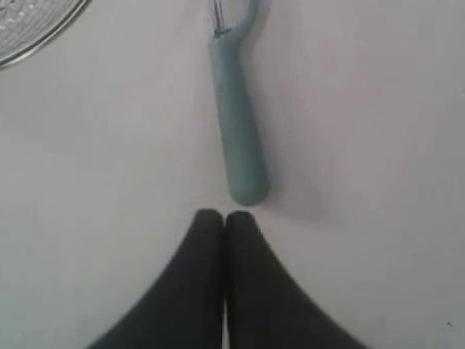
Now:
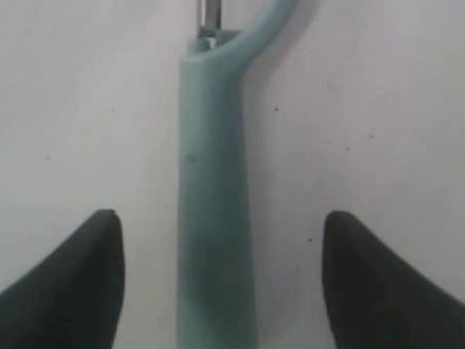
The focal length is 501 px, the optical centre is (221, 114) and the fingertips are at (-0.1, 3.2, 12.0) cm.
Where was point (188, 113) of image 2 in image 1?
[215, 68]
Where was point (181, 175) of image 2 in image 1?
[216, 98]
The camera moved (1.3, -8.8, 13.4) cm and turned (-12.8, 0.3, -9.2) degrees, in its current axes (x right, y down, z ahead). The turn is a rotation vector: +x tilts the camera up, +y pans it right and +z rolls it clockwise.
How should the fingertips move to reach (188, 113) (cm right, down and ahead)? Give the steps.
Same point in image 1: (215, 68)
Lens distortion: small
Corrected for the turn = (215, 68) rotated by (12.8, -0.3, 9.2) degrees = (229, -49)
Disparity in y = -49 − 113 = -162 px
Pixels from centre = -49 − 114 = -163 px
Depth = (focal length × move down − pixels from centre × move ahead) / disparity = (501 × (-8.8) − (-163) × 13.4) / (-162) = (-4408.8 − (-2184.2)) / (-162) = -2224.6 / (-162) = 13.7 cm
Right of the camera = (x − centre x) × depth / focal length = (188 − 221) × 13.7 / 501 = -0.9 cm
Down from the camera = (y − centre y) × depth / focal length = (113 − 114) × 13.7 / 501 = 0.0 cm
Offset = (right, down, depth) − fingertips = (-0.9, 0.0, 13.7) − (-0.1, 3.2, 12.0) = (-0.8, -3.2, 1.7) cm
Between the fingers? no
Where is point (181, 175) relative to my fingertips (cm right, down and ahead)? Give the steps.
Same point in image 1: (216, 98)
Lens distortion: small
Corrected for the turn = (216, 98) rotated by (12.8, -0.3, 9.2) degrees = (225, -17)
Disparity in y = -17 − 175 = -192 px
Pixels from centre = -17 − 114 = -131 px
Depth = (focal length × move down − pixels from centre × move ahead) / disparity = (501 × (-8.8) − (-131) × 13.4) / (-192) = (-4408.8 − (-1755.4)) / (-192) = -2653.4 / (-192) = 13.8 cm
Right of the camera = (x − centre x) × depth / focal length = (181 − 221) × 13.8 / 501 = -1.1 cm
Down from the camera = (y − centre y) × depth / focal length = (175 − 114) × 13.8 / 501 = 1.7 cm
Offset = (right, down, depth) − fingertips = (-1.1, 1.7, 13.8) − (-0.1, 3.2, 12.0) = (-1.0, -1.5, 1.8) cm
Between the fingers? no
